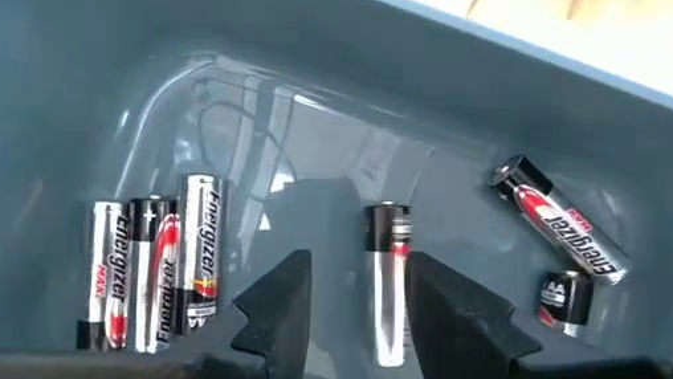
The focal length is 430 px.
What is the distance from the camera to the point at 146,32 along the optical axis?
12.4 cm

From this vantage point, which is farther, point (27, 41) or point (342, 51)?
point (342, 51)

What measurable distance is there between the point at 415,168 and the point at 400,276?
0.04 m

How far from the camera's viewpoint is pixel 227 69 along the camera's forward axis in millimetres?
139

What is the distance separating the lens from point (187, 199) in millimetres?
128

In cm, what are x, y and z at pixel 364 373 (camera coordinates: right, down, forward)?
(0.9, 6.0, 13.9)

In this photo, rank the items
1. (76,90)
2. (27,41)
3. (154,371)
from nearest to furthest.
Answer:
(154,371) → (27,41) → (76,90)

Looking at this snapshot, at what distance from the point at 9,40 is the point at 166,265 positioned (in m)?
0.07

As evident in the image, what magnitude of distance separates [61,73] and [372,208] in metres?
0.09

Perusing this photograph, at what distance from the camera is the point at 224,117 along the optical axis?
0.455ft

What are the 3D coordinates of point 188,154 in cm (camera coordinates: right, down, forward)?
(-4.8, -1.1, 13.7)

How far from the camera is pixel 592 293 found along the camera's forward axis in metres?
0.14

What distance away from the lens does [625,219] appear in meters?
0.14

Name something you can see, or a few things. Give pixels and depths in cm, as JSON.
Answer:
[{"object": "blue bin", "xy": [40, 129], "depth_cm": 10.8}]

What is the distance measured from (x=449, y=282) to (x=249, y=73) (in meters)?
0.09

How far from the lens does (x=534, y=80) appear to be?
10.8 cm

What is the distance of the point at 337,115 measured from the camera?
0.14m
